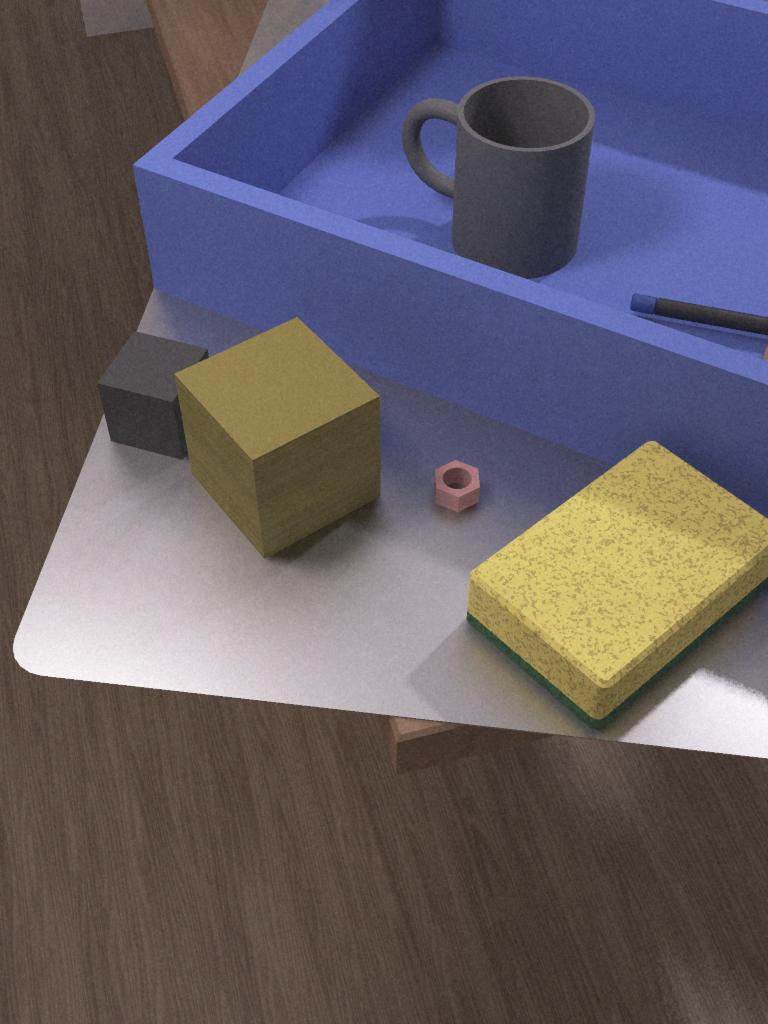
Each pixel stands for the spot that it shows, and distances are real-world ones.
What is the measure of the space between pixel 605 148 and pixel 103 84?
1600mm

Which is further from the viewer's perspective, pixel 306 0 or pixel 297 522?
pixel 306 0

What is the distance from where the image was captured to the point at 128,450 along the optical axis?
0.583 metres

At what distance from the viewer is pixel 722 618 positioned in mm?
512

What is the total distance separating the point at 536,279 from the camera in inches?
25.92

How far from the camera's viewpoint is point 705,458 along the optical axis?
545 millimetres

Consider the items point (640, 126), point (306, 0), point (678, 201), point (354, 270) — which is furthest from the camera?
point (306, 0)

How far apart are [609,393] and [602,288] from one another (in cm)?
12.5

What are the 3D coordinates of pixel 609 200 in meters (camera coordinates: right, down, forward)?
(0.126, -0.173, 0.703)

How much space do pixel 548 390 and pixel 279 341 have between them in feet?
0.401

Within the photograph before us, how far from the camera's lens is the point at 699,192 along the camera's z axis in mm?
708

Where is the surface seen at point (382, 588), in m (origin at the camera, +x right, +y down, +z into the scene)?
(-0.001, 0.032, 0.530)

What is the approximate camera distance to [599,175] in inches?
28.32

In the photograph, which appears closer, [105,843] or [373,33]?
[373,33]

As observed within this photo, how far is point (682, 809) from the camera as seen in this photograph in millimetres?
1245

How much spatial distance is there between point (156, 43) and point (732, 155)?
171.7 centimetres

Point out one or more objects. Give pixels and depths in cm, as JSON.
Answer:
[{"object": "mug", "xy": [510, 185], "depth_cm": 61.6}, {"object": "nut", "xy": [460, 477], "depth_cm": 56.5}]

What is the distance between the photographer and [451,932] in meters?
1.164
